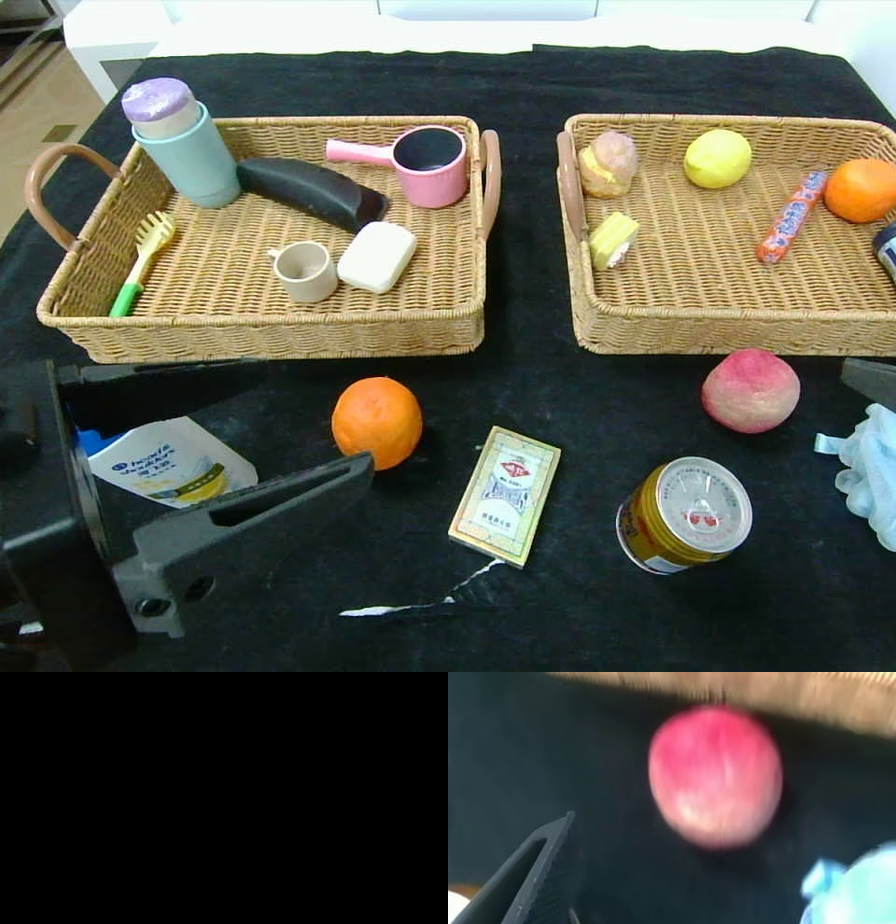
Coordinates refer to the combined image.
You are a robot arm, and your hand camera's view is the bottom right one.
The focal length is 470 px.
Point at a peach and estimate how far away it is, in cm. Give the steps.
Pixel: (716, 776)
Edge pixels: (715, 706), (715, 849)
Size in pixels = 849 − 706 = 143 px
Physical size ≈ 7.1 cm
Depth = focal length × physical size ÷ size in pixels = 470 × 7.1 ÷ 143 = 23.3 cm
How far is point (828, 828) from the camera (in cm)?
27.0
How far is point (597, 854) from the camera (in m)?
0.278
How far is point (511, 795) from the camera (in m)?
0.284
